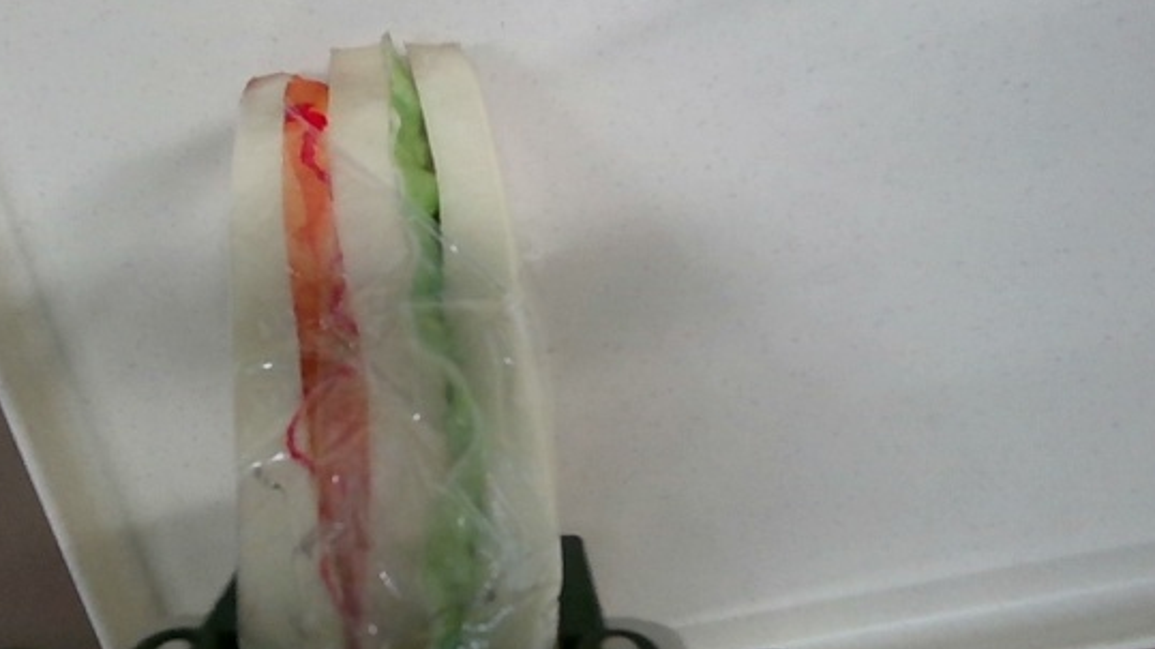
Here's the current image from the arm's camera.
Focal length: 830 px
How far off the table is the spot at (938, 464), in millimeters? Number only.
0
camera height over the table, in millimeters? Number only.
181
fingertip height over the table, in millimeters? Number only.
36
